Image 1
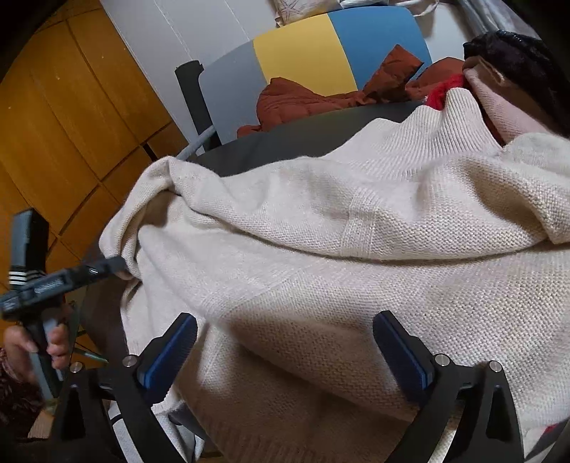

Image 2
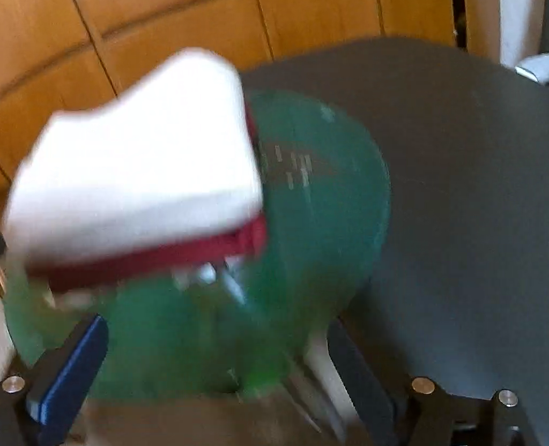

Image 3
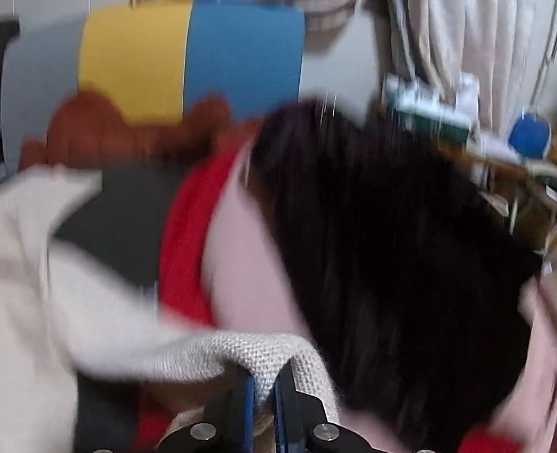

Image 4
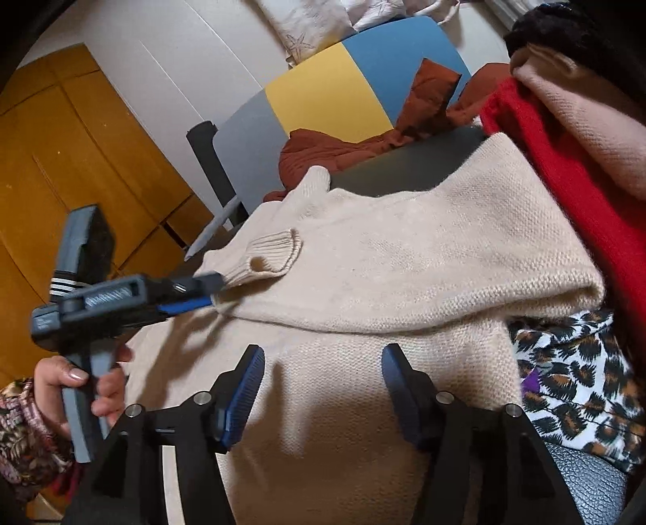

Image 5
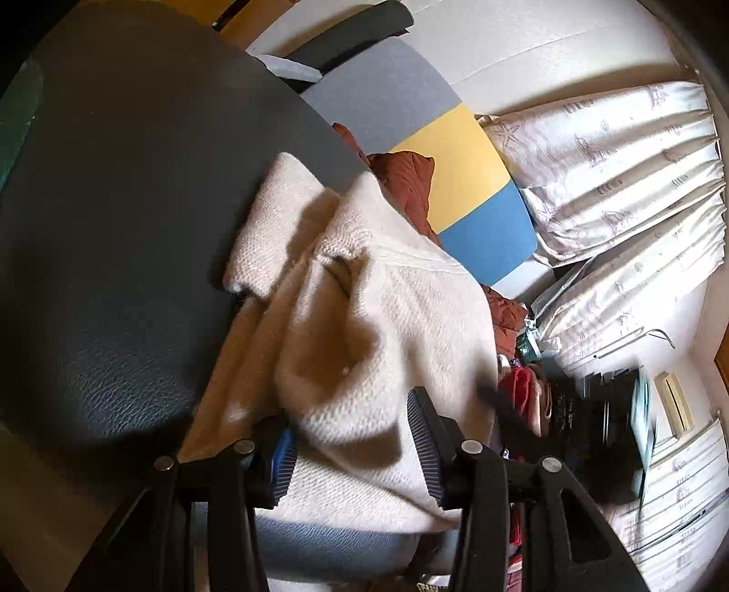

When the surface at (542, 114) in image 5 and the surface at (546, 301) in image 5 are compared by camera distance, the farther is the surface at (546, 301) in image 5.
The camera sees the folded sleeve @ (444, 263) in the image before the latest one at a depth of 14 cm.
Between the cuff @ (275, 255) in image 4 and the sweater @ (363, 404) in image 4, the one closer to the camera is the sweater.
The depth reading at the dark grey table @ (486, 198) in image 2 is 26 cm.
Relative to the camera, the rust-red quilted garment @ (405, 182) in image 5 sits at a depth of 70 cm.
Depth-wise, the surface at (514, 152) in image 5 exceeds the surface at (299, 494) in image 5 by 78 cm.
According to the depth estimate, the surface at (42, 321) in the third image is 26 cm from the camera.
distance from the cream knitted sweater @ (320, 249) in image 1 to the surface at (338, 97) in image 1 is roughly 82 cm
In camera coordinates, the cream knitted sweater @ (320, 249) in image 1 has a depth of 16 cm.
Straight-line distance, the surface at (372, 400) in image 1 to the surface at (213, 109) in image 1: 126 cm.
